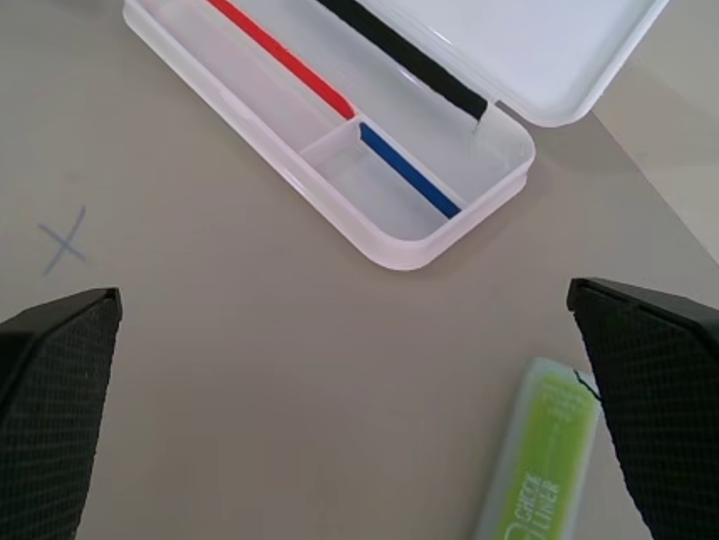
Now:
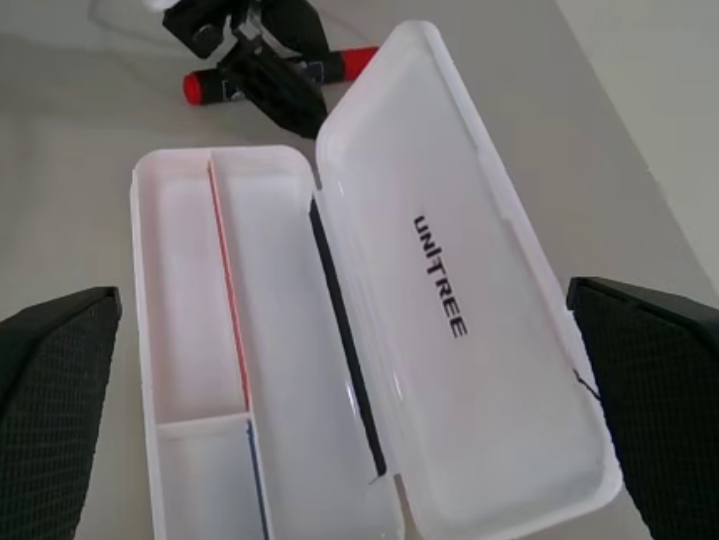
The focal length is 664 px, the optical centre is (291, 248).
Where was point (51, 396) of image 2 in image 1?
on the gripper
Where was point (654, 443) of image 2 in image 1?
on the gripper
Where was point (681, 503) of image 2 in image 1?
on the gripper
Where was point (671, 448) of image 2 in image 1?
on the gripper
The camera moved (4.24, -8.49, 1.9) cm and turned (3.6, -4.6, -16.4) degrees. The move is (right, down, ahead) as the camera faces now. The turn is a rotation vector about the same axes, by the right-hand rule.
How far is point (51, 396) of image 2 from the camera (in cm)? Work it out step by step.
In image 1: it moves with the camera, so can't triangulate
Depth by eye ~ 7.5 cm
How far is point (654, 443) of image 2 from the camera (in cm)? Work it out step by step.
In image 1: it moves with the camera, so can't triangulate
Depth by eye ~ 7.9 cm
